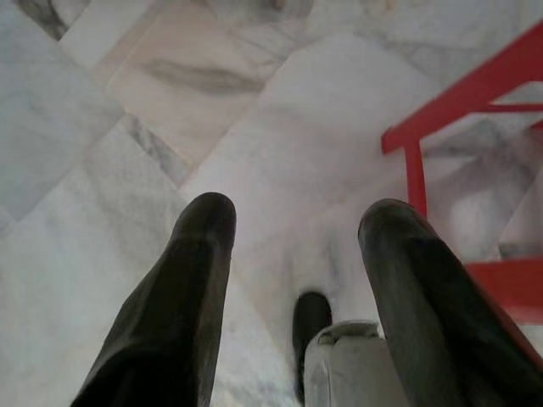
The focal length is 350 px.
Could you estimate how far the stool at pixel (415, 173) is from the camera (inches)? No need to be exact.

~22in

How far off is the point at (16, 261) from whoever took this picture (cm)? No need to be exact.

~70cm

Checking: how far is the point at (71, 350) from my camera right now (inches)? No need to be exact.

~26in

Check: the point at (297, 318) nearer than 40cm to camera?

no

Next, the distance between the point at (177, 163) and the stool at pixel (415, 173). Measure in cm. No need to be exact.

~45cm

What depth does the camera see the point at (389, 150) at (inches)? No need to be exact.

~26in

